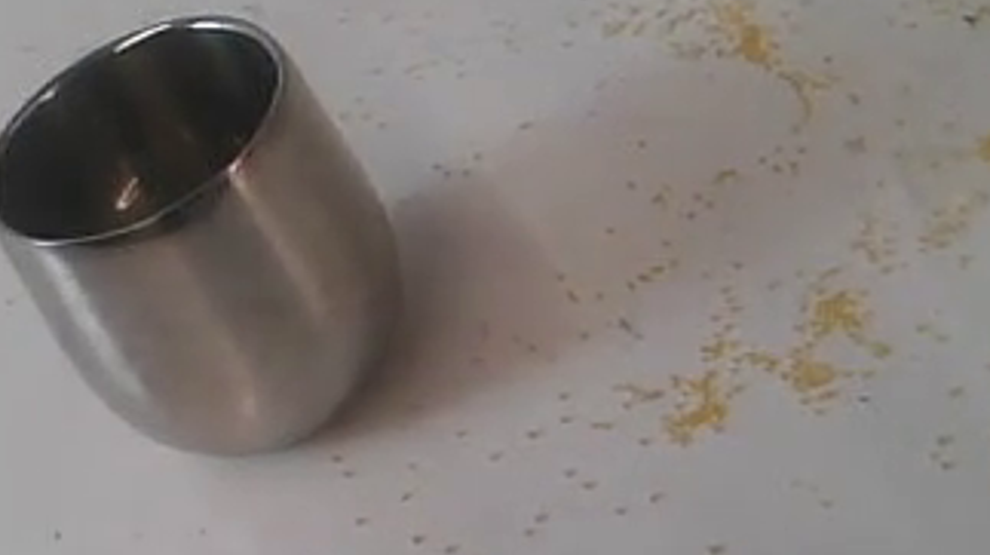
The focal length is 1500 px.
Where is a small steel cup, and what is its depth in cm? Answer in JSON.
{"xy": [188, 219], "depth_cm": 27.8}
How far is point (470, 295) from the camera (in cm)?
34.2
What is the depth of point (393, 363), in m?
0.336
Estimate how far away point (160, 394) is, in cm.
30.4
